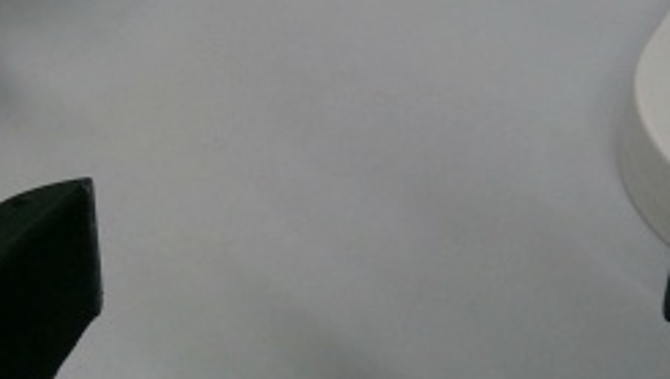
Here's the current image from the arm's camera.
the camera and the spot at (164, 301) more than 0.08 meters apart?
Yep
